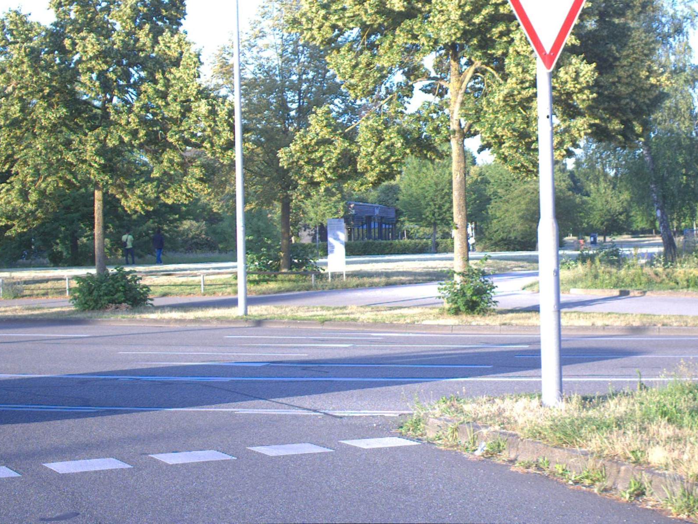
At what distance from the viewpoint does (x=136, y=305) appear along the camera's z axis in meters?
35.9

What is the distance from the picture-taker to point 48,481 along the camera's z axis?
9.77 m

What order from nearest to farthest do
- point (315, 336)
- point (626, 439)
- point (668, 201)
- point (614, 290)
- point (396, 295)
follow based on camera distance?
1. point (626, 439)
2. point (315, 336)
3. point (614, 290)
4. point (396, 295)
5. point (668, 201)

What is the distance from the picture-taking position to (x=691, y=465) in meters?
8.73

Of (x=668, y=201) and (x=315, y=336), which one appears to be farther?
(x=668, y=201)

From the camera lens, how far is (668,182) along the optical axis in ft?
192

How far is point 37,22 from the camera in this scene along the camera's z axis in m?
33.9

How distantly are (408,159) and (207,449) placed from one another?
68.2 ft

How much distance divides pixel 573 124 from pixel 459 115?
4025 millimetres

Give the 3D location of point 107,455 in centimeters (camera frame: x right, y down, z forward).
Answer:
(-178, 141, 1101)

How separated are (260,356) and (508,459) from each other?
11.9m

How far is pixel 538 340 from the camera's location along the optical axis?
2539 cm

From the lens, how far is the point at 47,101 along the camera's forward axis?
112 feet

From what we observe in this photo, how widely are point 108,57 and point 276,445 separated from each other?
78.1 feet

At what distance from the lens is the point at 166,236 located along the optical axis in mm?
71842

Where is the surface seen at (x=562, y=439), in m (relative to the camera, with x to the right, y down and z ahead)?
(1.41, 1.16, 9.88)

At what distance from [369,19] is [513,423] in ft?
67.0

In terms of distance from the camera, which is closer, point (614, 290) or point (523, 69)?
point (523, 69)

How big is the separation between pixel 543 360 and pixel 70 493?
39.6 feet

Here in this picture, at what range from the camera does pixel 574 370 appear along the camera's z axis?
18795 mm

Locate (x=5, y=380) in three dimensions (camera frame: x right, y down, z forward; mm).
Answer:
(-4140, 1418, 18038)

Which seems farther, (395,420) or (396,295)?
(396,295)

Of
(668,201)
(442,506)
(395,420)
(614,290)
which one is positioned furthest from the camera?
(668,201)
